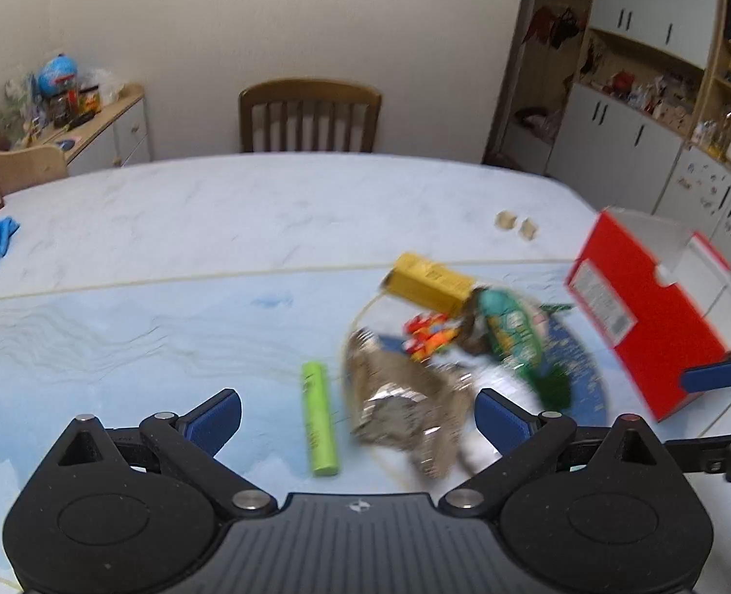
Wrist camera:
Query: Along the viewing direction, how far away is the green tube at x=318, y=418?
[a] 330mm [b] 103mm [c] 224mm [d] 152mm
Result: c
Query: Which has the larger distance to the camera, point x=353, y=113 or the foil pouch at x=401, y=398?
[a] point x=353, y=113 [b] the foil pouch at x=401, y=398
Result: a
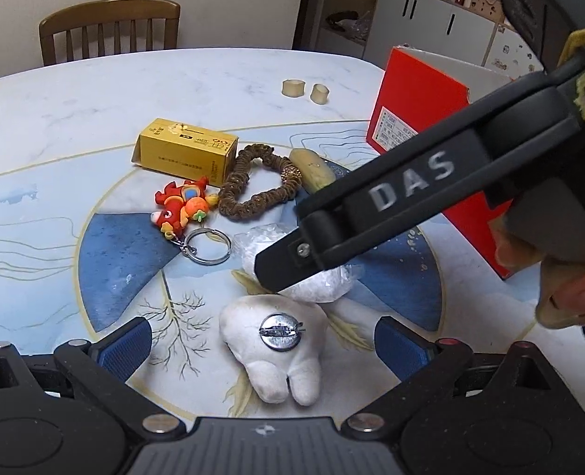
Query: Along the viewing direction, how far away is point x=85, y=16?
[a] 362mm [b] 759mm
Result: b
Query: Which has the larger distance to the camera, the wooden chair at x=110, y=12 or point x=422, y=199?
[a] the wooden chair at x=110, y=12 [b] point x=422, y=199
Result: a
